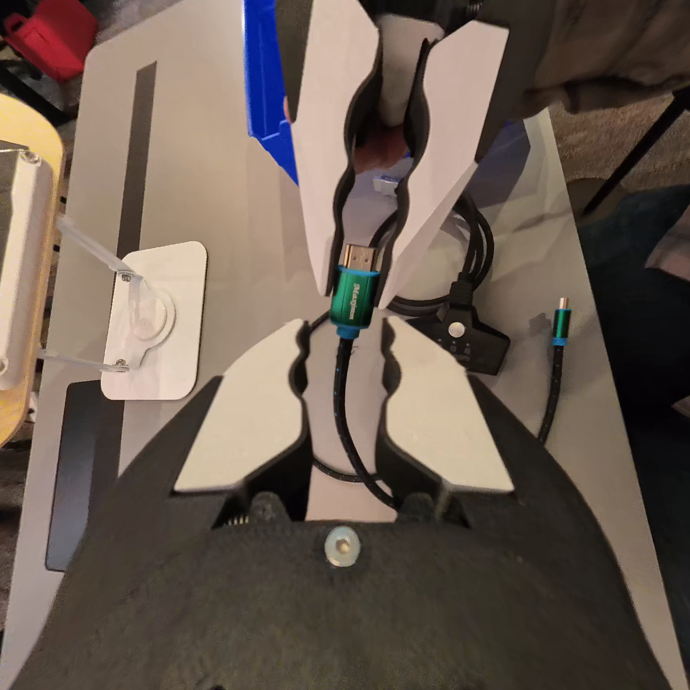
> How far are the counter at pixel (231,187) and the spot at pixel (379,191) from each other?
Estimated: 0.227 metres.
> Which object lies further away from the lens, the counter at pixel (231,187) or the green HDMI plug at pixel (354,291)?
The counter, I'd say.
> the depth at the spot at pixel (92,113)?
I'd say 0.555 metres.
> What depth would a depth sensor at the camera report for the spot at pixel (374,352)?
Approximately 0.322 metres.
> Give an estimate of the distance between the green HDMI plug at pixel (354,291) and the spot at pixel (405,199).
That's roughly 0.041 metres.
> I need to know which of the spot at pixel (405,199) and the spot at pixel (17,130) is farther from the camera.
I'd go with the spot at pixel (17,130).
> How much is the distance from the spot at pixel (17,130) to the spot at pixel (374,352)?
The distance is about 0.406 metres.
